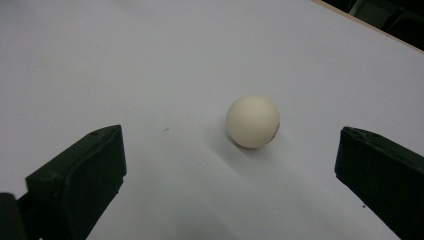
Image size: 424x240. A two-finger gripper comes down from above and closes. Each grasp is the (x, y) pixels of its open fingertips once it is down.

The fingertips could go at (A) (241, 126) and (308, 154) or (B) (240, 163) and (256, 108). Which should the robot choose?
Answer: B

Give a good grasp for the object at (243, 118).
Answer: [[201, 128], [288, 134]]

